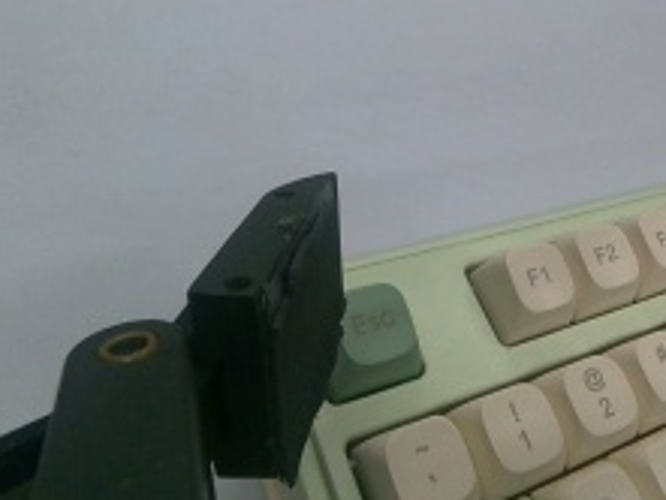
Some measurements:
Prompt: I need to know which of the spot at pixel column 281, row 393 and the spot at pixel column 631, row 302 is farther from the camera.
Response: spot at pixel column 631, row 302

Prompt: What's the camera's distance to the spot at pixel column 492, row 266? I need it in metres.
Response: 0.135

Prompt: Are the camera and the spot at pixel column 586, row 296 separated by more than 0.2 meters? (Y/N)
Response: N

Prompt: For the log: distance between the spot at pixel column 357, row 329 and the spot at pixel column 631, row 302? I need it in metres.
Response: 0.068

Prompt: How far does the spot at pixel column 601, row 420 lie from the point of view of this shot? I need it in metres.
Response: 0.118

Prompt: What's the length of the vector from the spot at pixel column 552, row 203 to the spot at pixel column 492, row 266? I need it in metres.
Response: 0.077

